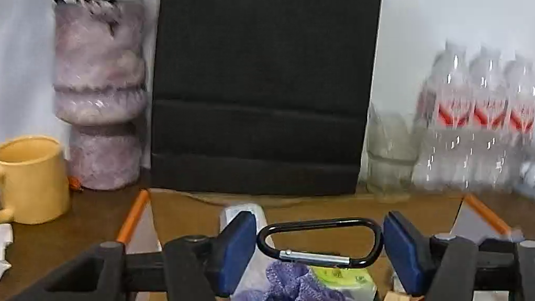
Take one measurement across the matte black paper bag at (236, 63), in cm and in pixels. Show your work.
Real size ≈ 24.7 cm
Endpoints: (155, 56), (371, 76)
Apparent size = √((371 - 155)² + (76 - 56)²) = 217 px
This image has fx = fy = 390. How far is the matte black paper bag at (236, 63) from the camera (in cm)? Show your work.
Depth = focal length · real size / apparent size = 390 · 24.7 / 217 = 44.4 cm
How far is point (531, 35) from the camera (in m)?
0.57
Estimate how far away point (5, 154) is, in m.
0.35
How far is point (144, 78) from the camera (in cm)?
46.3
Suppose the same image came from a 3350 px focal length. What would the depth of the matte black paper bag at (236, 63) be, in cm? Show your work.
Depth = focal length · real size / apparent size = 3350 · 24.7 / 217 = 381.3 cm
